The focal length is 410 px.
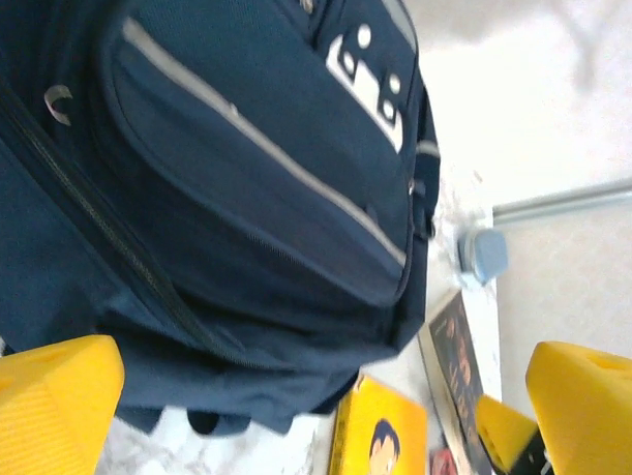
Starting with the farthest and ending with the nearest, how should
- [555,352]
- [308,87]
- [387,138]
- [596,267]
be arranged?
1. [596,267]
2. [387,138]
3. [308,87]
4. [555,352]

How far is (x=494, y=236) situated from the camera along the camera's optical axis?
2.332 feet

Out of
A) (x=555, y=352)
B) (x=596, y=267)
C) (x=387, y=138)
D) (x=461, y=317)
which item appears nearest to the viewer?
(x=555, y=352)

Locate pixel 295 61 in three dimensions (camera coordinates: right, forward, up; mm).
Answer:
(-13, 256, 112)

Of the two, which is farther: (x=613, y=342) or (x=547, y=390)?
(x=613, y=342)

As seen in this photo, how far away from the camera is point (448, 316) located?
1.706ft

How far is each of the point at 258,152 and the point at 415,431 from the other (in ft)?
1.073

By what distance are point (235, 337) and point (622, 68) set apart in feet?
2.171

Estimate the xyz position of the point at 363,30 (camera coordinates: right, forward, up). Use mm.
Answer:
(41, 345, 178)

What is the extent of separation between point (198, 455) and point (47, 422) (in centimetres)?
17.7

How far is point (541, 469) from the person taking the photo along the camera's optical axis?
1.174 feet

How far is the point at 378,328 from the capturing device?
0.883ft

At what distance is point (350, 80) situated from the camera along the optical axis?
0.328m

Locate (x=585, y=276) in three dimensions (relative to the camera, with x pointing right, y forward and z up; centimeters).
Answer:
(51.6, 76.1, -7.5)

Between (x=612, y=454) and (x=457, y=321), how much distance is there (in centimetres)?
50.2

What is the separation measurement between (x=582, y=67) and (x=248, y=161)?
23.02 inches

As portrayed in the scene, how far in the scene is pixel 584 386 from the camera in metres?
0.075

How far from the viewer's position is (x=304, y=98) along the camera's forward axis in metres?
0.256

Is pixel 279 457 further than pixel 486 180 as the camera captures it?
No

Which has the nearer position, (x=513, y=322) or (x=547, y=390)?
(x=547, y=390)

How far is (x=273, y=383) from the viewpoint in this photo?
0.195 m

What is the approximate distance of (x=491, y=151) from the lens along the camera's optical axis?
2.462 ft

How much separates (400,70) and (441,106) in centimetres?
31.5
